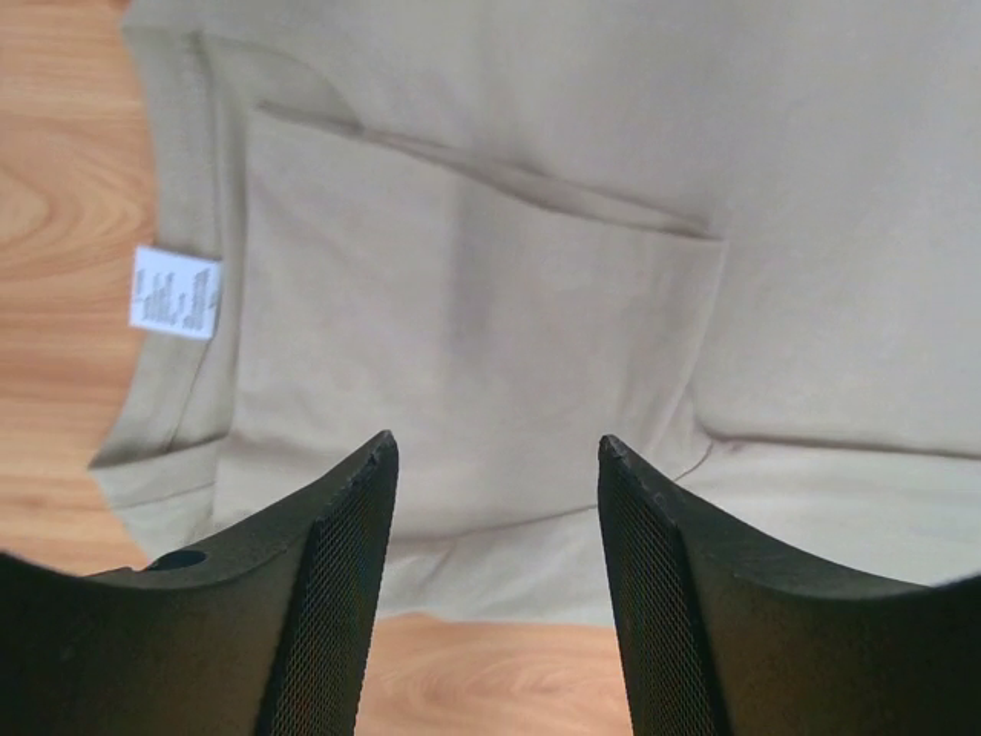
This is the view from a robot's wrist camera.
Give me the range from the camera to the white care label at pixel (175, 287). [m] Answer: Approx. 0.227 m
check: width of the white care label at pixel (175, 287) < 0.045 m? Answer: Yes
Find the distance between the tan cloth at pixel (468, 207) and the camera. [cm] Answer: Approx. 22.4 cm
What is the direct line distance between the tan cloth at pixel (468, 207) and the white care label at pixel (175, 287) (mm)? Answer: Approx. 116 mm
